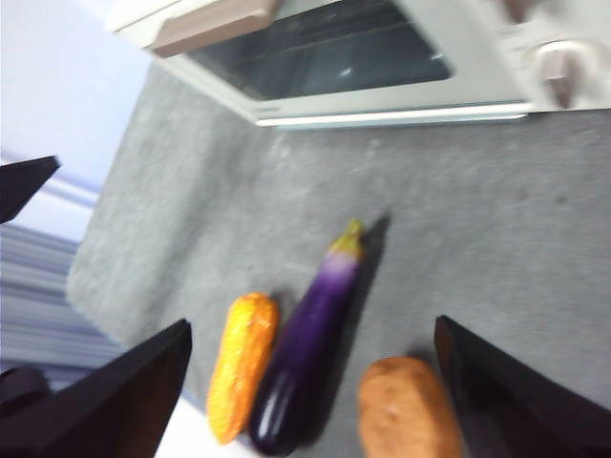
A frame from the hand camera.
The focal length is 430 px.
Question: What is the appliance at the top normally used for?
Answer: It is normally used for heating or cooking food.

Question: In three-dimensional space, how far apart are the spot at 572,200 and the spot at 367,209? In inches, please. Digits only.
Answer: 6.3

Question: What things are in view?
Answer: eggplant, yellow-orange item, orange-brown item, oven with knobs, dark gripper fingers

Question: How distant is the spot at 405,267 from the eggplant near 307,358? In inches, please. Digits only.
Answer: 4.1

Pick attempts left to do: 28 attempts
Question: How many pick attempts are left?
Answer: There are 28 attempts left.

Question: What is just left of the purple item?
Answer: a long yellow-orange item

